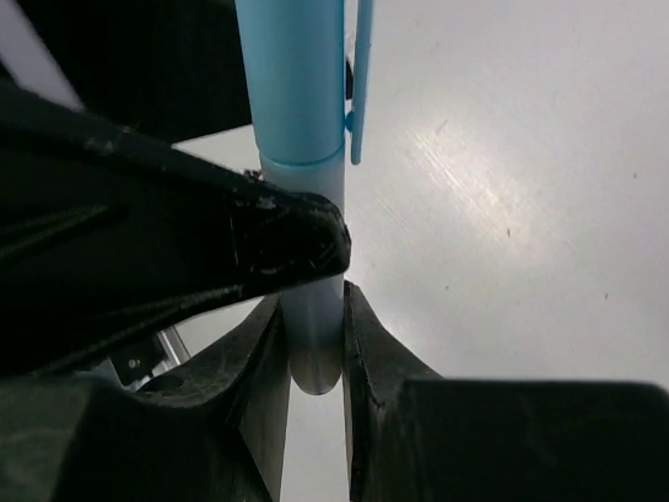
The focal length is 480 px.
Input: Depth-wise, how much farther is point <591, 376> than point <268, 59>, in m? Round it.
Output: About 0.34 metres
Input: Which sits further from the lens, point <664, 151> or the cap at <295, 53>?
Output: Point <664, 151>
Input: how far apart the cap at <295, 53> and point <49, 248>
(in m) Round it.
Output: About 0.05 metres
Input: Which has the larger distance to the camera, point <444, 384> or point <599, 316>?
Output: Point <599, 316>
Input: Determine whether point <49, 248> is positioned at a distance of less than 0.12 metres from the camera. True or false?
Output: True
Input: From this vantage point, how far off is point <599, 71>, in m? Round it.
Output: About 0.42 metres
